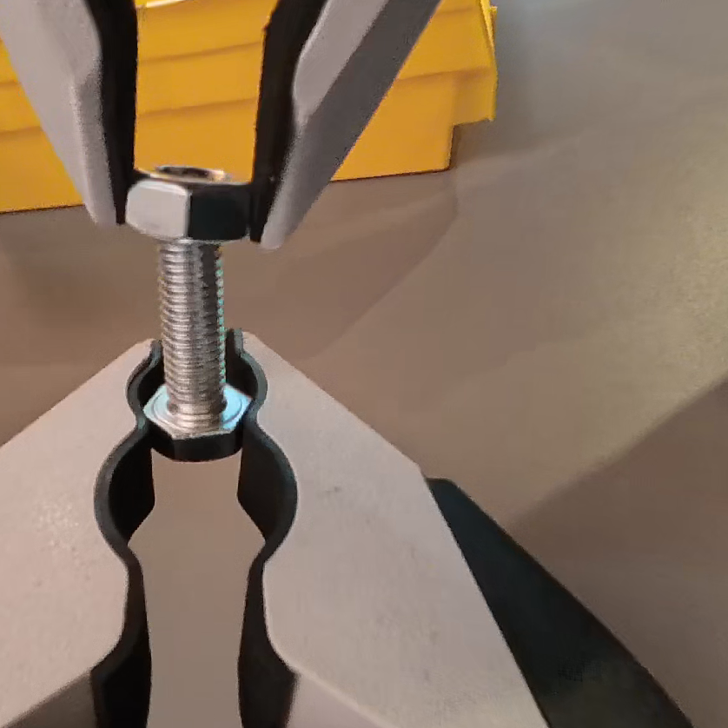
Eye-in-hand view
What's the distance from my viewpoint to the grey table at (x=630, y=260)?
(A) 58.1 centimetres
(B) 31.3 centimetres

(B) 31.3 centimetres

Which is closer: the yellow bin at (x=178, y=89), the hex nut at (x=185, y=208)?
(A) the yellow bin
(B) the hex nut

(B) the hex nut

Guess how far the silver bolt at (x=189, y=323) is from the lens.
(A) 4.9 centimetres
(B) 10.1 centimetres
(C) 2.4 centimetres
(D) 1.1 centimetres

(B) 10.1 centimetres

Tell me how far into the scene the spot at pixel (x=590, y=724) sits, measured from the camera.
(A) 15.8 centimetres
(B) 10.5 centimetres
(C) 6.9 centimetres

(C) 6.9 centimetres

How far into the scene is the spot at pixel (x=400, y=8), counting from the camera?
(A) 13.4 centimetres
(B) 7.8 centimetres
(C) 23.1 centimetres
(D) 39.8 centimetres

(B) 7.8 centimetres

